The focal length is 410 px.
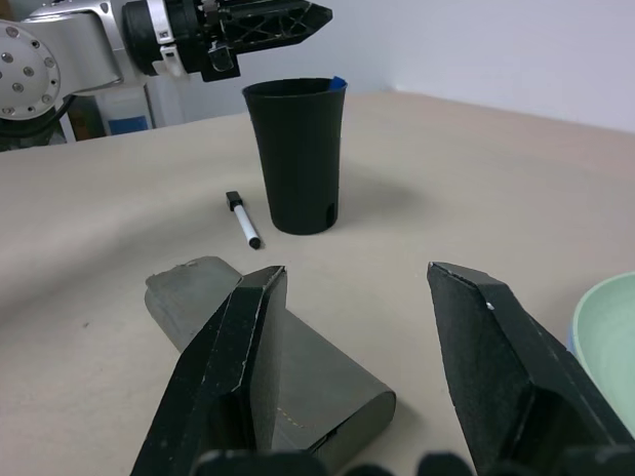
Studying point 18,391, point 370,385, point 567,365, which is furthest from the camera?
point 18,391

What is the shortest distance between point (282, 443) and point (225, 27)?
0.797 feet

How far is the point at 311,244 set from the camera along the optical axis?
12.38 inches

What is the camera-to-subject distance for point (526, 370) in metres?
0.06

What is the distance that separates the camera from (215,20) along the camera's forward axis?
0.26 metres

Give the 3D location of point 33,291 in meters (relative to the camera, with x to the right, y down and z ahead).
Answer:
(-0.192, 0.036, 0.270)

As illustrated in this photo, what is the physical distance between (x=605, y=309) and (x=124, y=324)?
0.868 feet

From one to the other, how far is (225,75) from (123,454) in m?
0.24

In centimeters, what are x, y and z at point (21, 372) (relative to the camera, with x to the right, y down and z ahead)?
(-15.4, 7.0, 20.8)

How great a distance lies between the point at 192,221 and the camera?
0.35 meters

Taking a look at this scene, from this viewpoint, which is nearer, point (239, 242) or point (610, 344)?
point (610, 344)

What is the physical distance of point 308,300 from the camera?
0.25 m

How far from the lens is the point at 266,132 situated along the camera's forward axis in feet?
0.95

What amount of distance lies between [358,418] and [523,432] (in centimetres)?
9.6

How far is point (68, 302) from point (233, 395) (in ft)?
0.81

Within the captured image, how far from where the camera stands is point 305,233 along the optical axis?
1.070ft

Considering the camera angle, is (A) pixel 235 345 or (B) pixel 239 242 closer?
(A) pixel 235 345

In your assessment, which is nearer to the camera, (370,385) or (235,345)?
(235,345)

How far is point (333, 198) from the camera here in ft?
1.06

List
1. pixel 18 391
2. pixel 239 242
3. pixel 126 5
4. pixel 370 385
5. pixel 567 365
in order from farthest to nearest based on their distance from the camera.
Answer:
pixel 239 242, pixel 126 5, pixel 18 391, pixel 370 385, pixel 567 365

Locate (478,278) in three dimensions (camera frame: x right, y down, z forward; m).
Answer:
(0.033, 0.008, 0.083)

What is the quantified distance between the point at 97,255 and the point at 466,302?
0.977 ft

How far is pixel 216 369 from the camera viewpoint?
0.06m
